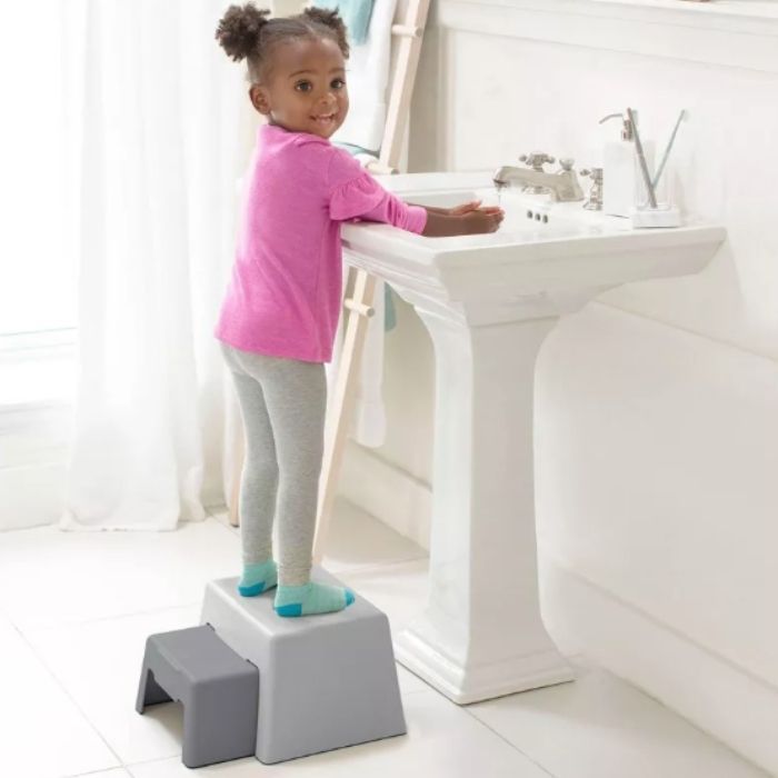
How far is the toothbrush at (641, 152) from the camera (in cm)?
445.4
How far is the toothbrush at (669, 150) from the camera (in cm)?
449.2
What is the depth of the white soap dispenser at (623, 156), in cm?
457.4
